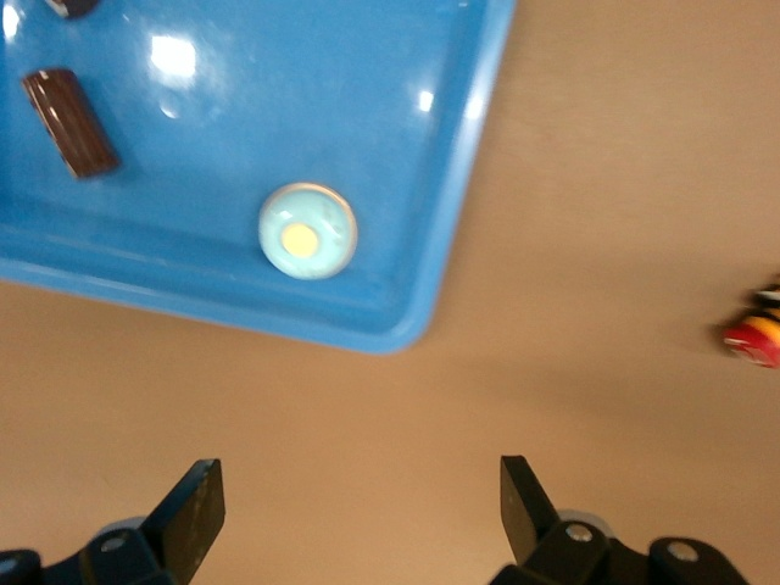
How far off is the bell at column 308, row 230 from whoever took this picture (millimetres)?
289 mm.
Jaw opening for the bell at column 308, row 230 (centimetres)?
6.1 cm.
